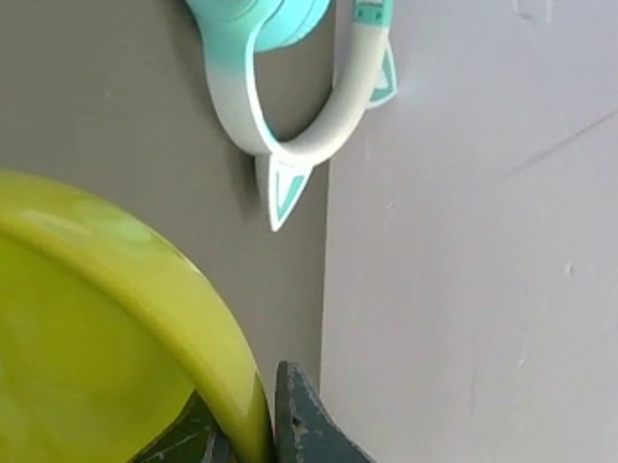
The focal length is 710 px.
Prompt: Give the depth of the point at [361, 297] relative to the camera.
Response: The camera is 56.5 cm from the point at [361, 297].

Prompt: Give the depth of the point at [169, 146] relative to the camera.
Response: The camera is 38.5 cm from the point at [169, 146].

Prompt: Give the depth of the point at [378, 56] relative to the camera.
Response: The camera is 50.1 cm from the point at [378, 56].

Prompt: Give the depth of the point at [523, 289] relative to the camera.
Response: The camera is 49.6 cm from the point at [523, 289].

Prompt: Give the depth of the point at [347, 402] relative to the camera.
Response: The camera is 58.2 cm from the point at [347, 402].

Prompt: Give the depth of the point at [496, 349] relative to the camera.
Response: The camera is 51.0 cm from the point at [496, 349].

